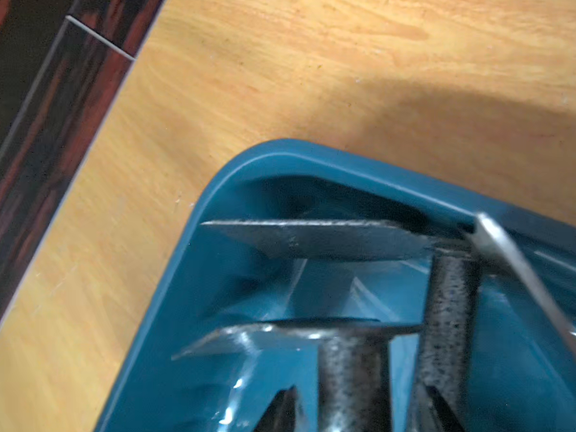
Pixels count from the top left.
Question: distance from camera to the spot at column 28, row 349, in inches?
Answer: 15.2 in

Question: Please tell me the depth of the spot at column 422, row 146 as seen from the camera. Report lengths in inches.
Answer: 7.1 in

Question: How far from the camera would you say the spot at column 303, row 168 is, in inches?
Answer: 5.6 in

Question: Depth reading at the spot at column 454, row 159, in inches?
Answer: 6.6 in

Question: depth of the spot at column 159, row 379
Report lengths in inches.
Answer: 6.7 in

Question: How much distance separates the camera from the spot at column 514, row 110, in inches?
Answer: 6.1 in

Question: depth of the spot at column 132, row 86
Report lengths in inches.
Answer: 15.3 in

